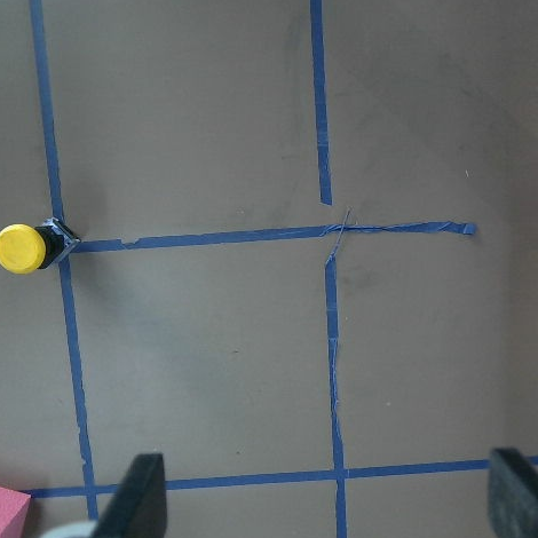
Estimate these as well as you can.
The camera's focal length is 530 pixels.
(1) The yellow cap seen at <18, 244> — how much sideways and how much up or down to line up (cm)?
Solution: left: 21.6, then up: 5.3
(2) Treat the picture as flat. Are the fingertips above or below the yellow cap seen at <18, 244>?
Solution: below
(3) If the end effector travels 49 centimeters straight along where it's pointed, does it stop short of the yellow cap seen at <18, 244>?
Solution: no
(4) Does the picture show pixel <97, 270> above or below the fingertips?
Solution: above
